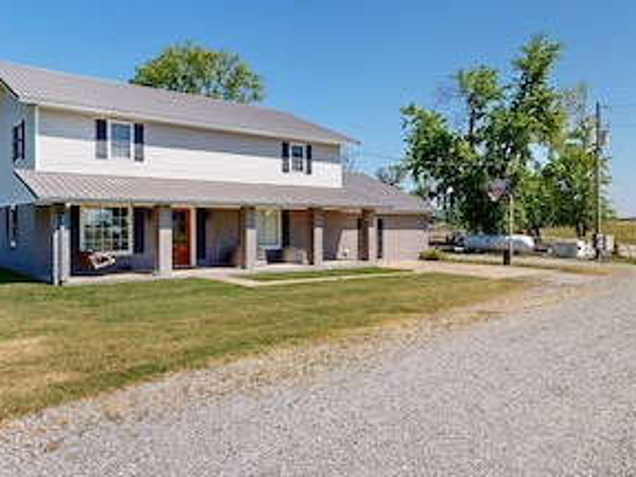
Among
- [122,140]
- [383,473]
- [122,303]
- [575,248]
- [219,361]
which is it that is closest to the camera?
[383,473]

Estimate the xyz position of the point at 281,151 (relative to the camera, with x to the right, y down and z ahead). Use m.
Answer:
(-1.50, -3.50, 22.90)

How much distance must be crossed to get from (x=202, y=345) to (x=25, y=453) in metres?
3.89

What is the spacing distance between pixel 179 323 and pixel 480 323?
17.6 ft

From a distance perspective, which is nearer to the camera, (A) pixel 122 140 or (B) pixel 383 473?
(B) pixel 383 473

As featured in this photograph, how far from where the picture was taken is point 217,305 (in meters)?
12.1

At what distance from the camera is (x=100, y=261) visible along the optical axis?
17.3 metres

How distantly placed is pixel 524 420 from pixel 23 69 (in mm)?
20234

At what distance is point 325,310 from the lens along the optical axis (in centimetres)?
1180

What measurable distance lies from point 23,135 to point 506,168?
2893 centimetres

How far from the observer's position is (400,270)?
21009 mm

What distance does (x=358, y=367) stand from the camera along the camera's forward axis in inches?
288

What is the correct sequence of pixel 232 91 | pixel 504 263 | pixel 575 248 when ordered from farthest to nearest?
pixel 232 91, pixel 575 248, pixel 504 263

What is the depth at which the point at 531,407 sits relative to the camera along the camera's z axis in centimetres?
586

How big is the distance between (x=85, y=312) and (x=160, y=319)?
1807 millimetres

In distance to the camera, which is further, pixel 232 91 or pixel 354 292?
pixel 232 91

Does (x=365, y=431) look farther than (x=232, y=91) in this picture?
No

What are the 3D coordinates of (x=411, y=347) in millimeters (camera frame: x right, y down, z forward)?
(1344, 1579, 8488)

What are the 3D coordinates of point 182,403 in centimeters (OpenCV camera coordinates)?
(-138, 166, 582)

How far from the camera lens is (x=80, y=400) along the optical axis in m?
5.81

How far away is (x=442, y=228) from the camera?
47391 mm

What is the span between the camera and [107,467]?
4295mm

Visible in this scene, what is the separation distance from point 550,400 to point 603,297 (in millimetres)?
9454
